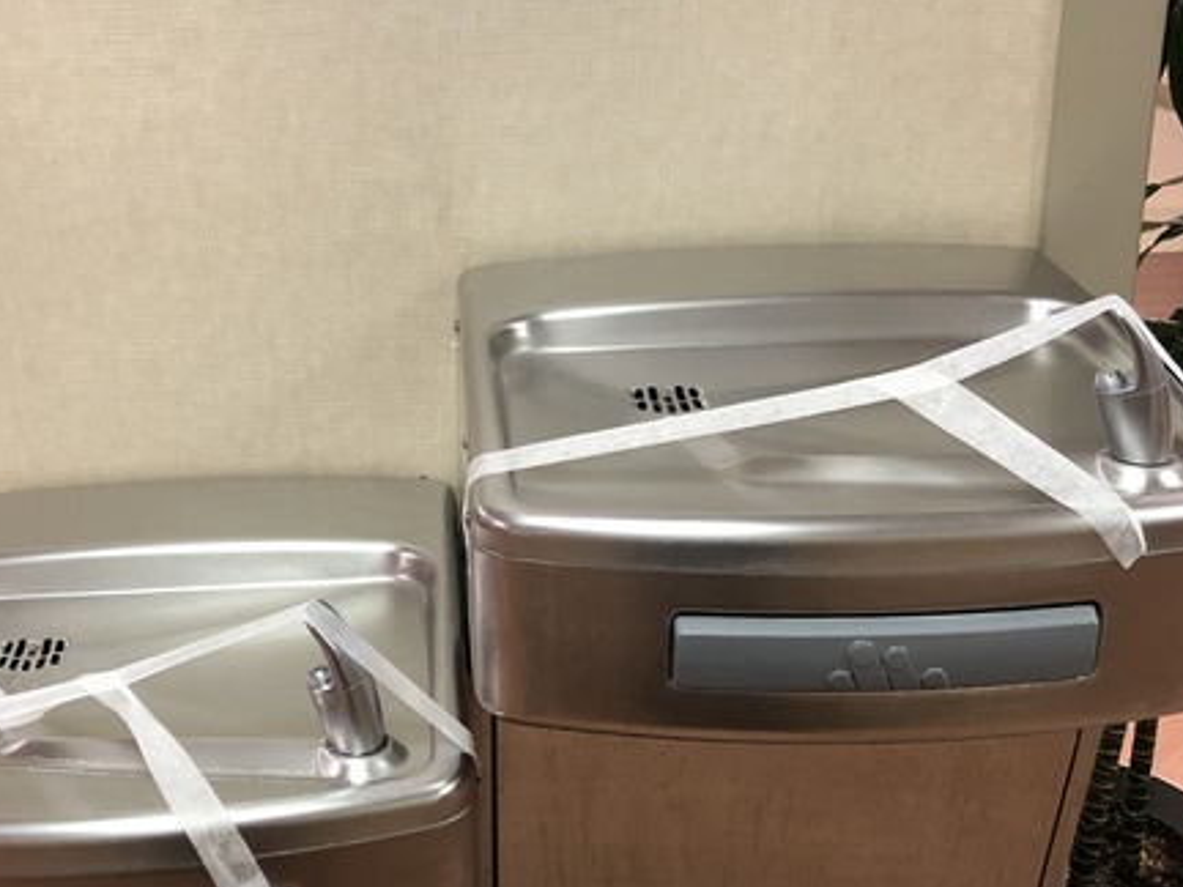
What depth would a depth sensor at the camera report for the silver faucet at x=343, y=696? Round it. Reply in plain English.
The z-distance from the camera to the silver faucet at x=343, y=696 is 1.7 m.

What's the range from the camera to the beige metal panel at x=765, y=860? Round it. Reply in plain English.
The beige metal panel at x=765, y=860 has a depth from the camera of 1.9 m.

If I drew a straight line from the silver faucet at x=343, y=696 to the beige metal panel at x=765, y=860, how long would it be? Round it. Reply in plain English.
From the silver faucet at x=343, y=696 to the beige metal panel at x=765, y=860 it is 0.3 m.

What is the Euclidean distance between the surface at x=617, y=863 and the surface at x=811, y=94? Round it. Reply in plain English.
The estimated distance from the surface at x=811, y=94 to the surface at x=617, y=863 is 0.5 m.

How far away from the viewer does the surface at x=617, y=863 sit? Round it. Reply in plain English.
The camera sees the surface at x=617, y=863 at a depth of 1.9 m.

